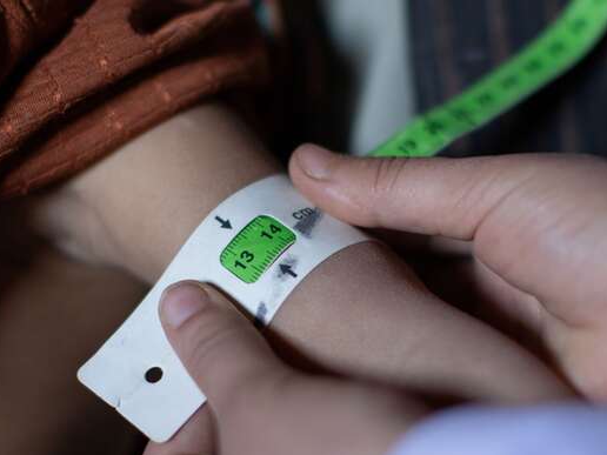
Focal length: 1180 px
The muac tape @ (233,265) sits 29.3 centimetres from the camera.
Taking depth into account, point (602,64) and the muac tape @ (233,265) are 17.1 centimetres apart.
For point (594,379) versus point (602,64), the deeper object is point (602,64).
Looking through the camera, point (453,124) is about 36.8 centimetres away.
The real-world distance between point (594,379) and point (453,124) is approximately 10.7 centimetres.
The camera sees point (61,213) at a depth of 33.9 centimetres.
